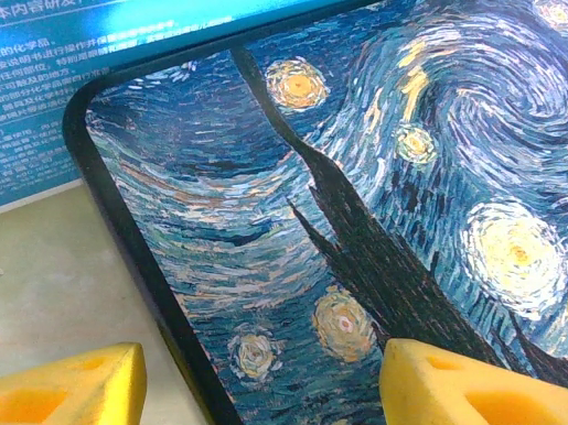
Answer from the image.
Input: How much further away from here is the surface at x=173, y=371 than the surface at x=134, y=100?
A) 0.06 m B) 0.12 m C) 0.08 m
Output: A)
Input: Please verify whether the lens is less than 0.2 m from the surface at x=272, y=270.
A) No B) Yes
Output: B)
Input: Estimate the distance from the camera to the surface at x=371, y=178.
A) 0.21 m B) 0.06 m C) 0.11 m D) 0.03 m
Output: C)
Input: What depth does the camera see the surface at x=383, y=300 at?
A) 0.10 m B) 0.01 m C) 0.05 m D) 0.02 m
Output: A)
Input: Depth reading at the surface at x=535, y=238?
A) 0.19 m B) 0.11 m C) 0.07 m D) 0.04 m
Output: B)
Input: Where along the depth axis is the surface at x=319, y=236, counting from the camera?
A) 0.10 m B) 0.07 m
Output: A)
